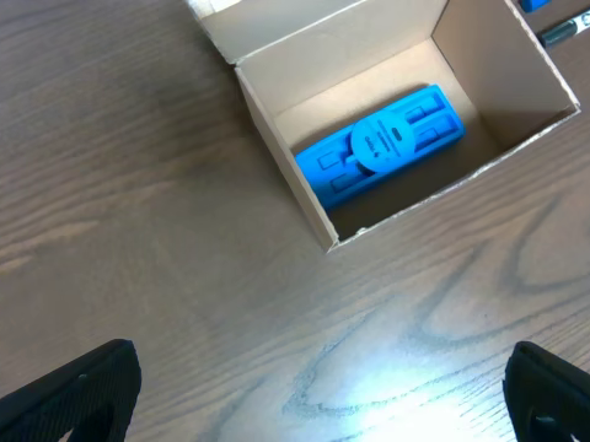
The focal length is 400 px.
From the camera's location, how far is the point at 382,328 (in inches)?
13.12

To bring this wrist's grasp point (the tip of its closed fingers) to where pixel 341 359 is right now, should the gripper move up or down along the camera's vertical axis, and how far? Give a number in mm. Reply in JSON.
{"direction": "down", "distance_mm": 81}

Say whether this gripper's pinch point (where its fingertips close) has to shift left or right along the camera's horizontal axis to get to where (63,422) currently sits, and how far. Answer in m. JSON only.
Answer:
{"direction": "left", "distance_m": 0.045}

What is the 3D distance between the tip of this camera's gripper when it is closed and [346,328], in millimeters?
249

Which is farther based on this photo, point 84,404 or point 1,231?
point 1,231

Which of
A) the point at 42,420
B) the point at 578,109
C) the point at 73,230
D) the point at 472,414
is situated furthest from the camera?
the point at 73,230

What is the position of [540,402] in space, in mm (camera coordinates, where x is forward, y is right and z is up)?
(78, 50, -37)

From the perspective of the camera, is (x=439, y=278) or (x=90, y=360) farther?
(x=439, y=278)

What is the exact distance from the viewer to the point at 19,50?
380mm

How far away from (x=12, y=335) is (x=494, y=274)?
0.410 metres

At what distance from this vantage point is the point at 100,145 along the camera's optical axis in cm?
36.4

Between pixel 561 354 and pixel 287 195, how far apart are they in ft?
0.894

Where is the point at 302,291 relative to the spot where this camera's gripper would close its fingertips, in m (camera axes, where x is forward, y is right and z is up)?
(0.245, 0.002, -0.026)

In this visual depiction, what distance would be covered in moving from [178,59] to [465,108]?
26.9 cm

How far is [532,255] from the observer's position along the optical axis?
13.31 inches

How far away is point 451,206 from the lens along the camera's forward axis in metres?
0.347

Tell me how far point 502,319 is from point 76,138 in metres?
0.406

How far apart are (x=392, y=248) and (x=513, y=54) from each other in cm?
17.5

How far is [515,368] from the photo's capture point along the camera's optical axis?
0.289 feet

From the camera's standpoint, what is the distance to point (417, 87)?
1.193ft

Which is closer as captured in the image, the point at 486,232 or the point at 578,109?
the point at 578,109

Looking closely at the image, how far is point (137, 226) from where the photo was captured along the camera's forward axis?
352 millimetres

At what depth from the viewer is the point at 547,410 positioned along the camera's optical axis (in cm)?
7.5

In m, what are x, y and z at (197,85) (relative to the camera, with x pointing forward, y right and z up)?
(0.370, -0.089, 0.124)

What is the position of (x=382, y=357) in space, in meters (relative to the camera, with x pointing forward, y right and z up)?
(0.330, 0.074, -0.115)

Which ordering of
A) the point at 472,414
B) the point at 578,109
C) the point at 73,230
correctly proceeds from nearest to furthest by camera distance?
the point at 578,109 → the point at 472,414 → the point at 73,230

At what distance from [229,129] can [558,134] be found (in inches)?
11.94
